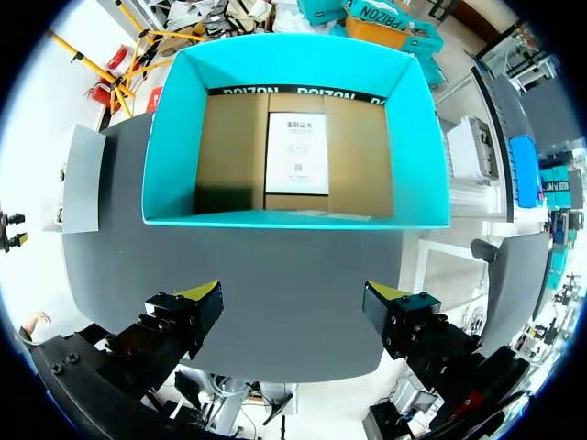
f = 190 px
Let's figure out how wide the white sheet is. In millimetres, please.
111 mm, roughly.
Judging from the image, how far is the white sheet seen at (295, 152) from the teal box seen at (293, 64)? In millimetres, please.
It's about 168 mm.
So how far away from us is the white sheet in this picture? In millimetres, please.
It's roughly 347 mm from the lens.
